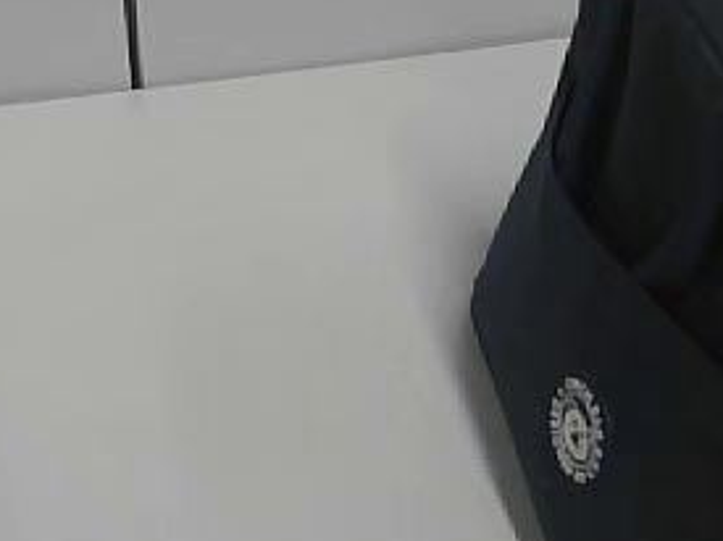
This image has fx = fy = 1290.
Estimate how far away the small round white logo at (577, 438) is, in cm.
36.7
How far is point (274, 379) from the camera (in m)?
0.441
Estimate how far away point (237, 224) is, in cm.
49.5
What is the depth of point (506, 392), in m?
0.413
